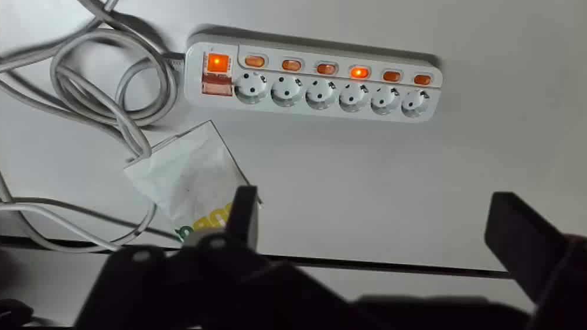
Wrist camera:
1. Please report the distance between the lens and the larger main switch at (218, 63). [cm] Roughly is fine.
47 cm
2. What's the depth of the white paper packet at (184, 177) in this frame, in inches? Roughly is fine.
22 in
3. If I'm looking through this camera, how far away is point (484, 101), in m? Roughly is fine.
0.61 m
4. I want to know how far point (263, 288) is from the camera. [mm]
90 mm
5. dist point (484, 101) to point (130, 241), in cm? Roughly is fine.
54 cm
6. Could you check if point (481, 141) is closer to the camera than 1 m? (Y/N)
Y
